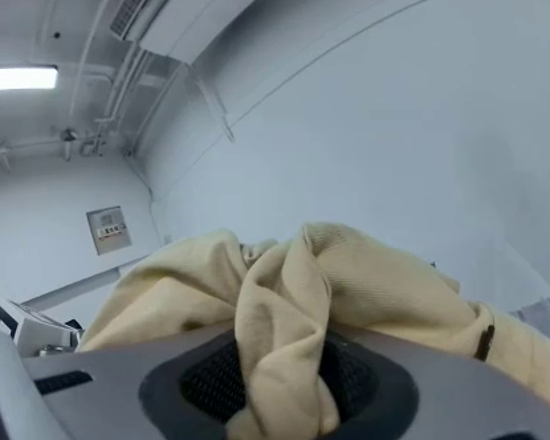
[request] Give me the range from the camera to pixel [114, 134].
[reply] 207.7cm
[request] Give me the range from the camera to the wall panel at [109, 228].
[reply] 212.2cm
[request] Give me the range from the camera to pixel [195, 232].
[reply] 218.9cm
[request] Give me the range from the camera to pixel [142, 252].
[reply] 236.0cm
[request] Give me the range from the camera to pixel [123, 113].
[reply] 187.4cm
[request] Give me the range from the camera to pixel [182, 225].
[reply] 232.3cm
